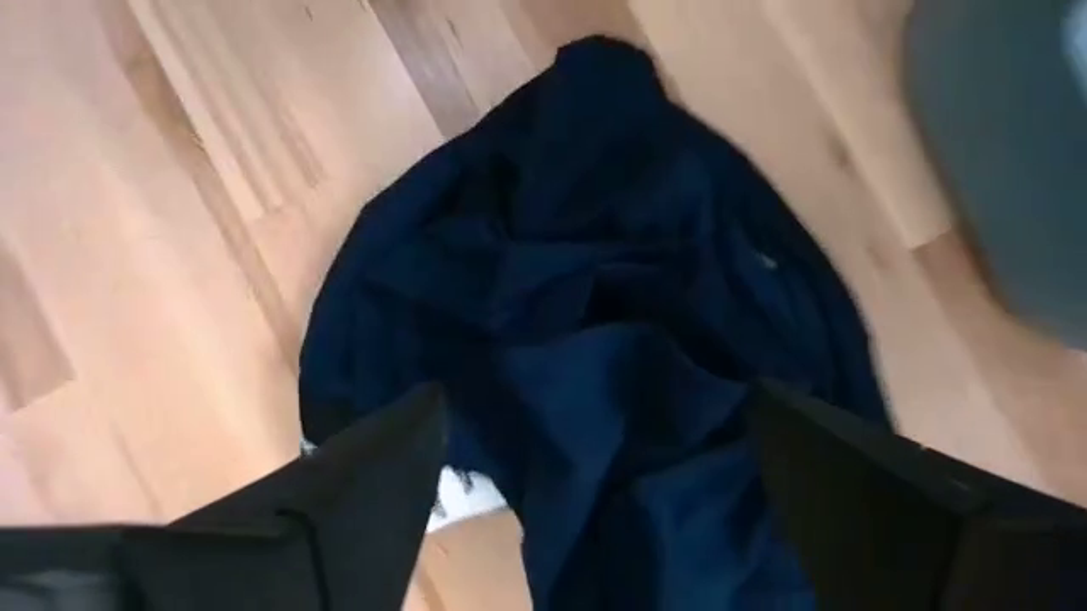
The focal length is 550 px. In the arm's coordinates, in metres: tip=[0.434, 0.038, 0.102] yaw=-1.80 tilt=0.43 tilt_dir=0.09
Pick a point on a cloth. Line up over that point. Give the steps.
Cloth: at (578, 306)
Where the gripper would land: (610, 383)
Offset right in the image ~ -0.010 m
Offset up in the image ~ 0.021 m
Image right, in the arm's axes = (cos(yaw), sin(yaw)) = (cos(-1.80), sin(-1.80)) = (-0.227, -0.974)
Image up, in the arm's axes = (-sin(yaw), cos(yaw)) = (0.974, -0.227)
Move = offset right * image right + offset up * image up = -0.010 * (-0.227, -0.974) + 0.021 * (0.974, -0.227) = (0.023, 0.005) m
New position = tip + move = (0.434, 0.038) + (0.023, 0.005) = (0.457, 0.043) m
Distance to move = sqrt(0.023**2 + 0.005**2) = 0.024 m
Lined up already (within 0.02 m)? 0.024 >= 0.02, so no
